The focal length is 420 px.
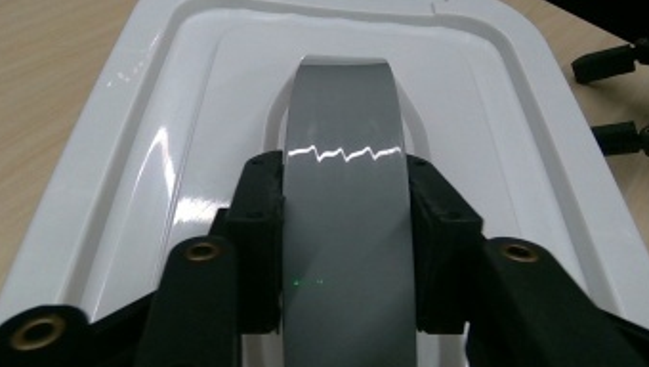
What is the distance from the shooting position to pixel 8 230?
237 mm

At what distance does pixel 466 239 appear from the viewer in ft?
0.25

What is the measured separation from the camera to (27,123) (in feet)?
0.91

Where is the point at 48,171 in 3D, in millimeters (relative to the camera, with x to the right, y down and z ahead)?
(-182, -8, 261)

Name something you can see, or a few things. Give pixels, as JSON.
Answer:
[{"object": "handle", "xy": [344, 138]}, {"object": "white lid", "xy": [172, 129]}]

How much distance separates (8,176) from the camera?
0.836 feet

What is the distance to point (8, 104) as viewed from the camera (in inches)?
11.21

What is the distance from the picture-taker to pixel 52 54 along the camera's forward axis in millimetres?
315

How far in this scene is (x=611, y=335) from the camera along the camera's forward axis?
0.176 feet

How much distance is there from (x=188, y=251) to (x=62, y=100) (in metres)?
0.29

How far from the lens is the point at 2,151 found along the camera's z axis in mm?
264

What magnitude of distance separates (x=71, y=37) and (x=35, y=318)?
352 millimetres

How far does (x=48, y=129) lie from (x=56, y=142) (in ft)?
0.05

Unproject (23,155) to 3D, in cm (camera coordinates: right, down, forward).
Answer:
(-20.2, -1.8, 26.4)
